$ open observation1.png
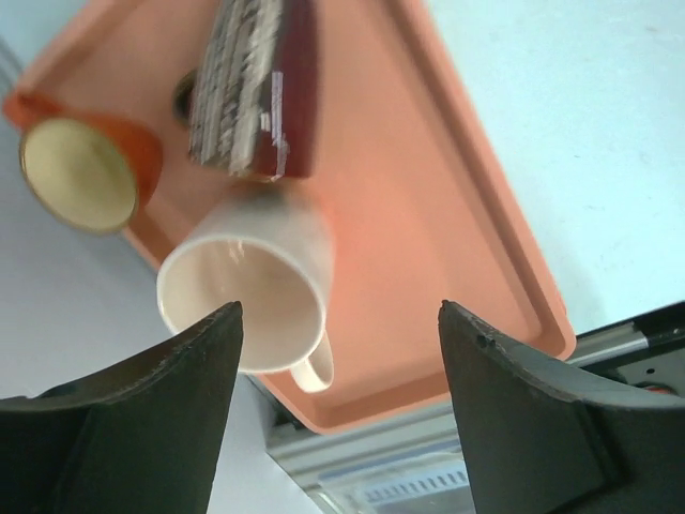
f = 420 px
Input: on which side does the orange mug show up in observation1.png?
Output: Left.
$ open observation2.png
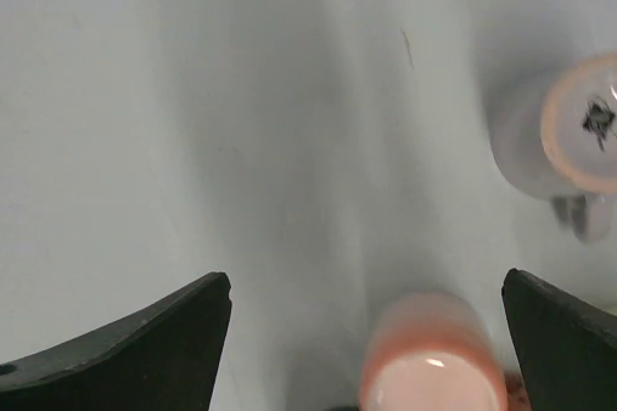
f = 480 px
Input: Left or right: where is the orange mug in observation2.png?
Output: Right.
